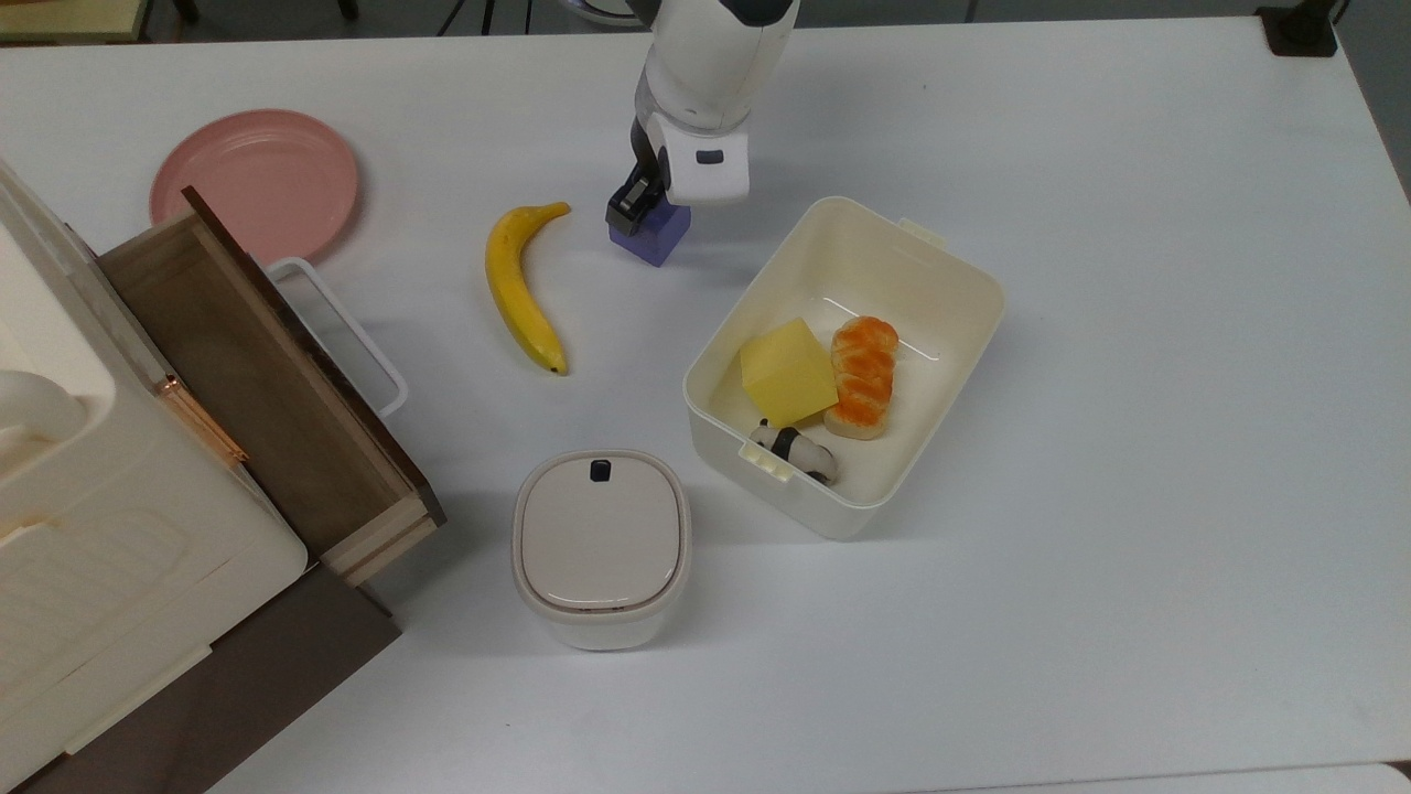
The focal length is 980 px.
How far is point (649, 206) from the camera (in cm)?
88.2
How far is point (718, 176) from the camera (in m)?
0.748
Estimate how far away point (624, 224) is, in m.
0.864
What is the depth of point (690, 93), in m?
0.701
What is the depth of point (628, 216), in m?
0.843
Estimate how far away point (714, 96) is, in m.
0.695
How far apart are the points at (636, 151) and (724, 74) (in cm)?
16.7
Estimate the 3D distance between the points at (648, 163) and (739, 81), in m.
0.158
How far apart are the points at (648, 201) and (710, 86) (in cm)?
21.1
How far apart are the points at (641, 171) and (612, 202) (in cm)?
3.6
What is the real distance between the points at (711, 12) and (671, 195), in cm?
15.5
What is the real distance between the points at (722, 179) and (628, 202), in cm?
11.9
